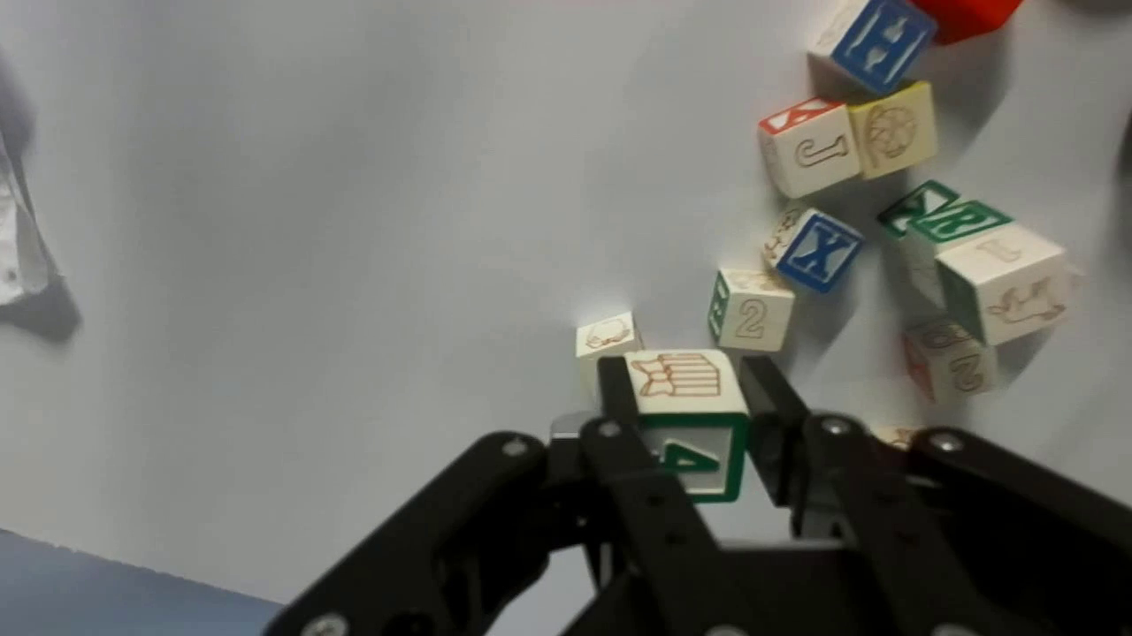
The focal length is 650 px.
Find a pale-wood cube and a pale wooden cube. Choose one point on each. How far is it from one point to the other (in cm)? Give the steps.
Pale-wood cube: pixel (1004, 272), depth ≈ 22.5 cm
Pale wooden cube: pixel (753, 297), depth ≈ 29.5 cm
Gap in the image plane ≈ 6.7 cm
Depth gap = 29.5 - 22.5 = 7.0 cm
Straight-line distance = √(gap in the image plane² + depth gap²) = √(6.7² + 7.0²) = 9.7 cm
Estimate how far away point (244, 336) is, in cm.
35.1
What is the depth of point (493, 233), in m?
0.318
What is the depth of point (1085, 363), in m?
0.343
